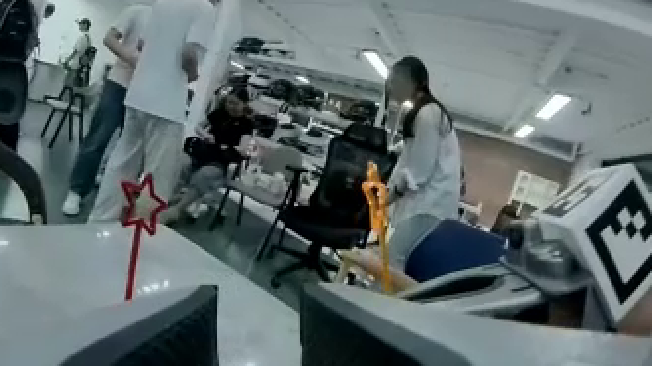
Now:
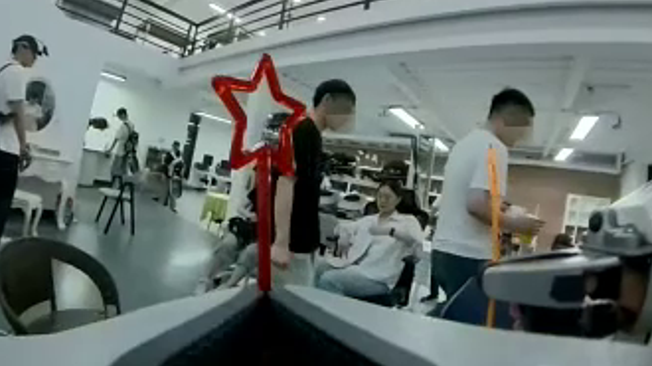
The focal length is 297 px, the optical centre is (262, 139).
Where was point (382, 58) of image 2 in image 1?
out of view
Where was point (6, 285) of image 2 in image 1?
out of view
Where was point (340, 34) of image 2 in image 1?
out of view
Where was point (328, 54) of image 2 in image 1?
out of view
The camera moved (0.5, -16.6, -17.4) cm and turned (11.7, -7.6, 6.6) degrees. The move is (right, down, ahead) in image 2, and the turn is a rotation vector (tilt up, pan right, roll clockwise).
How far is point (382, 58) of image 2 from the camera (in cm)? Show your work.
Same point in image 1: out of view, so can't triangulate
Depth by eye ≈ 284.5 cm
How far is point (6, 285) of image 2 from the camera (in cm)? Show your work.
Same point in image 1: out of view, so can't triangulate
Depth by eye ≈ 76.9 cm
